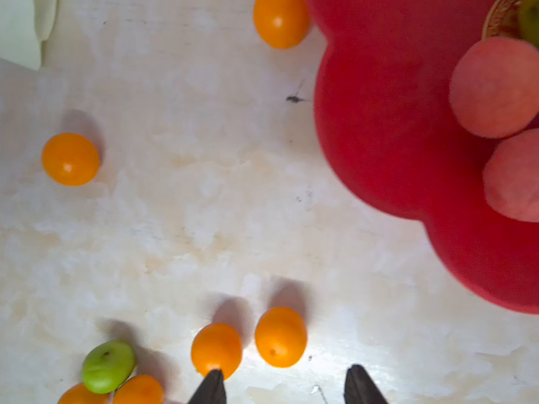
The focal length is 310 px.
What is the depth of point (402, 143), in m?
0.164
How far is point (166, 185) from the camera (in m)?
0.214
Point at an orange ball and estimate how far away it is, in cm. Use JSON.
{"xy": [216, 352], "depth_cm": 18.9}
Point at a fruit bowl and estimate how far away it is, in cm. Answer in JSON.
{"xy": [399, 5], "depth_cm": 16.8}
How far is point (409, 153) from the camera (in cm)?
16.3
